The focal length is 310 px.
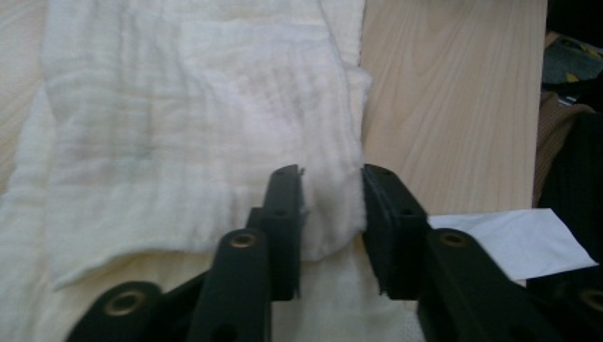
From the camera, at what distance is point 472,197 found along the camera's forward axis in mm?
138

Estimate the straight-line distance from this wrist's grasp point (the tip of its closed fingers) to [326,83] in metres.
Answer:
0.04

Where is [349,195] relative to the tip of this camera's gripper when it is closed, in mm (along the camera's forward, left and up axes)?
(-20, -4, -1)

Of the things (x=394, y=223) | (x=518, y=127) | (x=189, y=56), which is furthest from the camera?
(x=518, y=127)

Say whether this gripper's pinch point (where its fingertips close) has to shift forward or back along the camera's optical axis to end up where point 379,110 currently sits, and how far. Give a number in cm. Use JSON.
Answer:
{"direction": "forward", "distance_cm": 4.1}

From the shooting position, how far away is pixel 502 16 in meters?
0.21

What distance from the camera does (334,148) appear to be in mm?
100

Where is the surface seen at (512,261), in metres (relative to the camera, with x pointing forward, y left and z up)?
(0.113, -0.079, -0.034)

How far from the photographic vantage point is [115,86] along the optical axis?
11.1 cm

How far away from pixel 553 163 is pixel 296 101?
0.749ft

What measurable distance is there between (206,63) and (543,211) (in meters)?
0.17

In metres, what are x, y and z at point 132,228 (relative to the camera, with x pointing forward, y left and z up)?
(0.089, 0.049, -0.017)

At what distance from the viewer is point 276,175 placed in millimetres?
92

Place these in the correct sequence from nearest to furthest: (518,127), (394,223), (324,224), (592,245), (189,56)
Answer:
(394,223) → (324,224) → (189,56) → (518,127) → (592,245)

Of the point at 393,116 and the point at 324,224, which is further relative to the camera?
the point at 393,116

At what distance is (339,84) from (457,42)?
0.12 meters

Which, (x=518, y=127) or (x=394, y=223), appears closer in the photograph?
(x=394, y=223)

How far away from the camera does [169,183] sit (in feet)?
0.32

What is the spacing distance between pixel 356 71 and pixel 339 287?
8.9cm

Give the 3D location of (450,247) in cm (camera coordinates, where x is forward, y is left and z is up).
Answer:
(6.6, -3.2, -1.7)

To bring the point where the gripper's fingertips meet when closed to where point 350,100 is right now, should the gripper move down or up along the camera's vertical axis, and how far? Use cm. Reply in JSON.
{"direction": "up", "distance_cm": 3.5}

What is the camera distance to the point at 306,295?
0.354ft

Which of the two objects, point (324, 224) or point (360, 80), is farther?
point (360, 80)

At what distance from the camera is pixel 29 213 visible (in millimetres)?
89

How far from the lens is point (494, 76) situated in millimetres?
181

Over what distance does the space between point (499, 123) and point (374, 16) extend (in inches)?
3.80

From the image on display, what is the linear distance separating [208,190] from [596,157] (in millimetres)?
278
